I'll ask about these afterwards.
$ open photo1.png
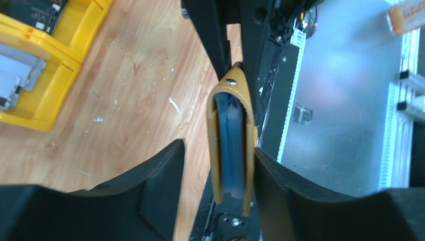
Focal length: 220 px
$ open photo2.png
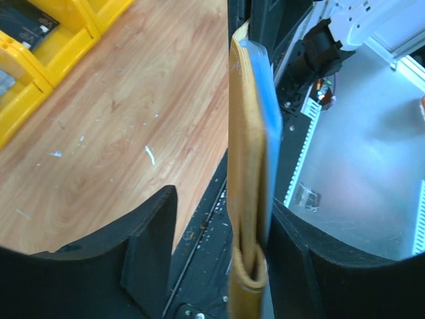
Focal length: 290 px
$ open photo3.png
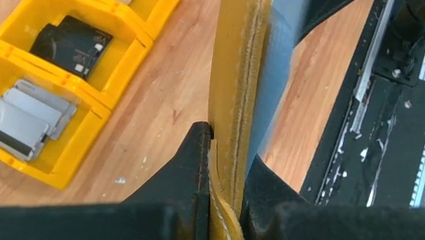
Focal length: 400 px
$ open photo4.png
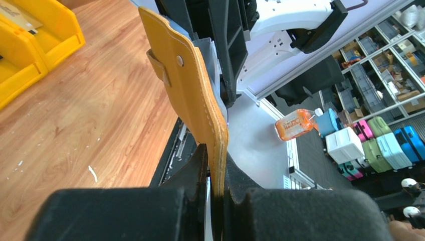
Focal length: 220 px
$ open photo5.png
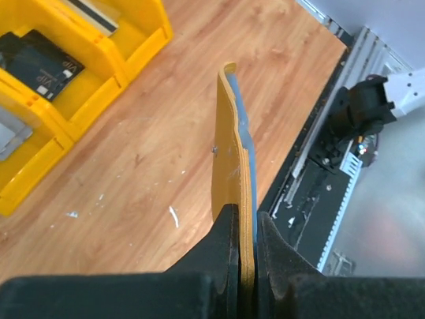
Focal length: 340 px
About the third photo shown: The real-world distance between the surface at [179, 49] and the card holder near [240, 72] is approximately 55 centimetres.
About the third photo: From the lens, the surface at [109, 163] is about 57 centimetres away.
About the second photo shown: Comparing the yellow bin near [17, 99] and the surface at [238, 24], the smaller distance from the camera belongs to the surface at [238, 24].
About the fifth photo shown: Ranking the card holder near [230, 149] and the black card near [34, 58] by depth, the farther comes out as the black card.
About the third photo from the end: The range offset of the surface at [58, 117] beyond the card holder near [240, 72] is 48 centimetres.
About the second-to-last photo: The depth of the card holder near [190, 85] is 12 centimetres.
